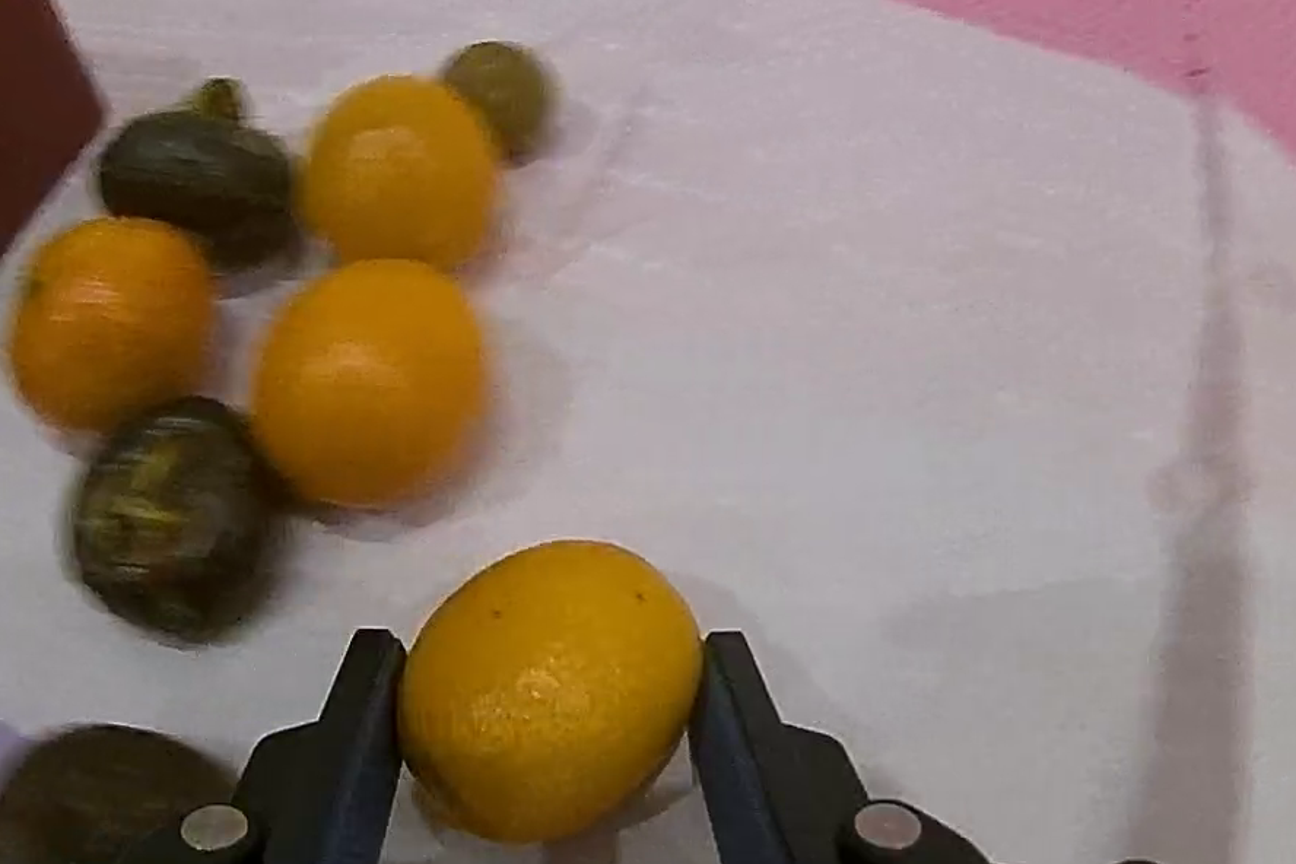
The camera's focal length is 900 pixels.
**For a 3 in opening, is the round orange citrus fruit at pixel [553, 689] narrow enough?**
yes

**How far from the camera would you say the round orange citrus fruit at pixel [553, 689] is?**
about 9.6 cm

